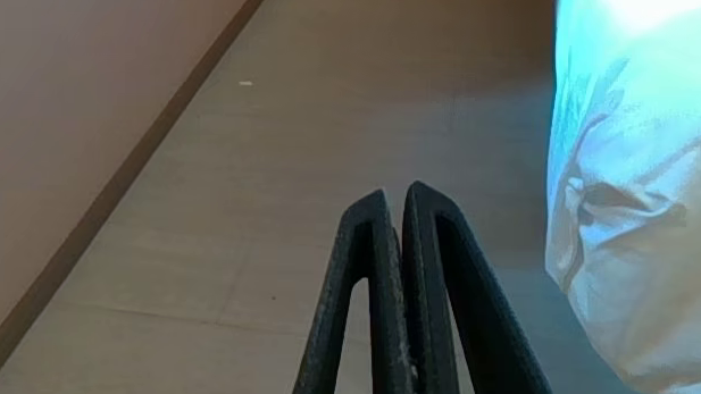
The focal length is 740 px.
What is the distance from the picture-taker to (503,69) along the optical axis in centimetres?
175.8

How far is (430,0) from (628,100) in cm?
170.4

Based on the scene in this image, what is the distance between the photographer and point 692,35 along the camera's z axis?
0.498 metres

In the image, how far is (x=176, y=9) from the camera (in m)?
1.513

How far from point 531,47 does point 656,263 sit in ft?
4.747

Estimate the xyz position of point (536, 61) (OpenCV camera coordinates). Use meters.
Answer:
(0.444, -0.320, 1.793)

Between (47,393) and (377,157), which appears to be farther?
(377,157)

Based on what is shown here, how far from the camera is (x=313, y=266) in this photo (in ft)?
3.821

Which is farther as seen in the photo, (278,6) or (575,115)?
(278,6)

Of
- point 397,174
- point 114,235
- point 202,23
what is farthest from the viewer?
point 202,23

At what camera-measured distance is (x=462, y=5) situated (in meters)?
2.099

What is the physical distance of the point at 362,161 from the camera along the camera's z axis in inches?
56.03

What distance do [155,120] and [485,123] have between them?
2.193 feet

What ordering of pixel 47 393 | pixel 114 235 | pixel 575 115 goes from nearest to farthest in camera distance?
1. pixel 575 115
2. pixel 47 393
3. pixel 114 235

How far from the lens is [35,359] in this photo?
3.274 feet

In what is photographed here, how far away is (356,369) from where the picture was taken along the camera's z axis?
97.6cm

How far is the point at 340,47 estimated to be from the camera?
1857mm

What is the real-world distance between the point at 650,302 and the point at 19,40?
0.861 m

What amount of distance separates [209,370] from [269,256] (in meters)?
0.254

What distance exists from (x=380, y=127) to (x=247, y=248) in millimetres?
459

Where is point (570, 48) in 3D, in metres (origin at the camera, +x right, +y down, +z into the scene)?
(0.195, -0.131, 0.667)

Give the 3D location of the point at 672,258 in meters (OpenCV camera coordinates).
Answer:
(0.215, 0.041, 0.496)

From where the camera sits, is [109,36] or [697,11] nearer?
[697,11]
